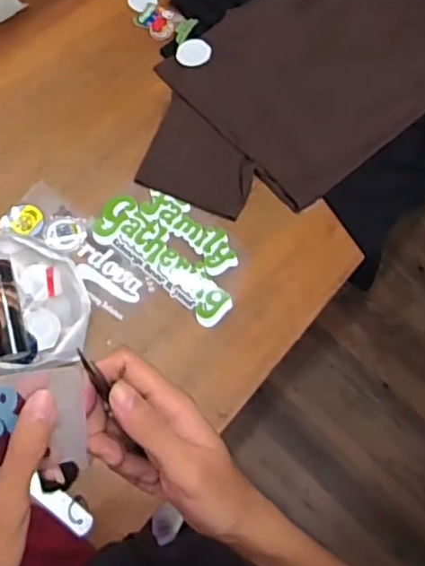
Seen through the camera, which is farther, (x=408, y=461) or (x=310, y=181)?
(x=408, y=461)

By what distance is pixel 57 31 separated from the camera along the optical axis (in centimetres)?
101.6

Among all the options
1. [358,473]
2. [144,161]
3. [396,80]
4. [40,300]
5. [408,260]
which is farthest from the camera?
[408,260]

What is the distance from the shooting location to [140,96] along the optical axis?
1.00 metres

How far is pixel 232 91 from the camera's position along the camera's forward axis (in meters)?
1.02

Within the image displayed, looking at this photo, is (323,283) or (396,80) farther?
(396,80)

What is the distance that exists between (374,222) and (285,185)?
0.16 metres

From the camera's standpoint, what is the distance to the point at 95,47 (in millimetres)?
1023

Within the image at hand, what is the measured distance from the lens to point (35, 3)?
1021 mm

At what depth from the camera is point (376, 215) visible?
1037 mm

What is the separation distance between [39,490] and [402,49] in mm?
933

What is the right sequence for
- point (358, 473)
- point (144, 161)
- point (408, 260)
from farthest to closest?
1. point (408, 260)
2. point (358, 473)
3. point (144, 161)

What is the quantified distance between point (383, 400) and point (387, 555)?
38.2cm

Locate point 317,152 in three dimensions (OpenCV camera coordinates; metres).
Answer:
(0.167, -0.219, 1.010)

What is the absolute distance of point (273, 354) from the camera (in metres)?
0.92

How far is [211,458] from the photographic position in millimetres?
353

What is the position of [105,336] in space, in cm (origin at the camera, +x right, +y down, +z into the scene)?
(-15.6, 7.4, 86.8)

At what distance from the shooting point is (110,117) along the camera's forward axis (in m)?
0.97

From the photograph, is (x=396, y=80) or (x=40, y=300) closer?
(x=40, y=300)

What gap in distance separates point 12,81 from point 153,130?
0.839ft

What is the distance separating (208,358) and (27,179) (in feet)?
1.26

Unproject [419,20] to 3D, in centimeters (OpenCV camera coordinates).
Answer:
(36.5, -47.8, 111.0)

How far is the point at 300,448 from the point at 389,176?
34.90 inches
